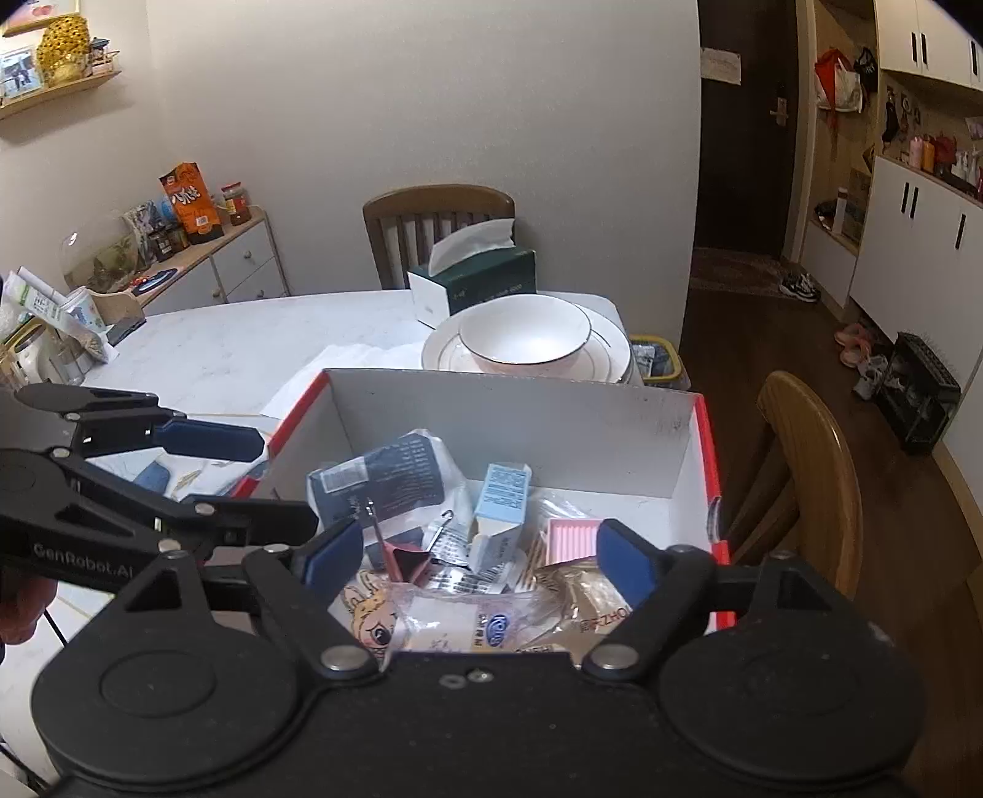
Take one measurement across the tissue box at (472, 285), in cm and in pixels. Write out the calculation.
Physical span ≈ 16.4 cm
Endpoints: (413, 301), (535, 270)
Span in the image = √((535 - 413)² + (301 - 270)²) = 126 px
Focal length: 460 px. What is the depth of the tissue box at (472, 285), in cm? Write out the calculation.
Distance = focal length · physical span / span in the image = 460 · 16.4 / 126 = 59.9 cm
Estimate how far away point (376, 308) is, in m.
0.646
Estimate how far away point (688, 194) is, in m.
1.040
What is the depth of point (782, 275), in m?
2.261
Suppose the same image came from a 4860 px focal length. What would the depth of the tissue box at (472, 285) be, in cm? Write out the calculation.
Distance = focal length · physical span / span in the image = 4860 · 16.4 / 126 = 632.6 cm
